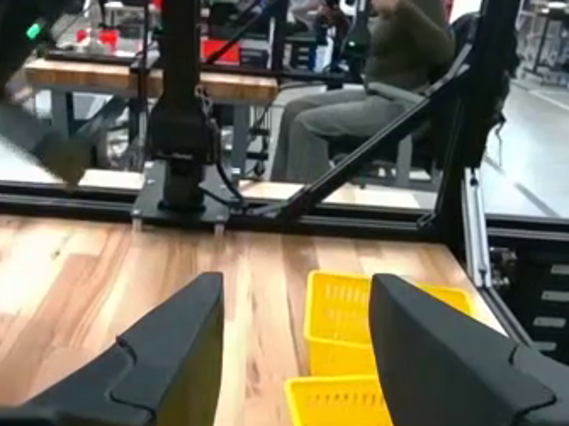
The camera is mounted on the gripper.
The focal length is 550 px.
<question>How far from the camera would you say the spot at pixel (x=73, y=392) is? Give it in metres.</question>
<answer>about 0.06 metres</answer>
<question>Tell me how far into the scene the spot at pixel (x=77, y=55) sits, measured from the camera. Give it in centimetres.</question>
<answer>about 186 centimetres</answer>
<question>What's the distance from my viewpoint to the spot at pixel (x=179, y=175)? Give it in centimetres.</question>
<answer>about 73 centimetres</answer>
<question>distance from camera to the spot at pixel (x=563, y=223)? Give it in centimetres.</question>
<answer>about 84 centimetres</answer>
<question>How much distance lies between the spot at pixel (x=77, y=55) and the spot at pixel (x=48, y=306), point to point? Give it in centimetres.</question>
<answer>about 154 centimetres</answer>
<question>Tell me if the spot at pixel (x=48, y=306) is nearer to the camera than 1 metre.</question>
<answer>yes</answer>
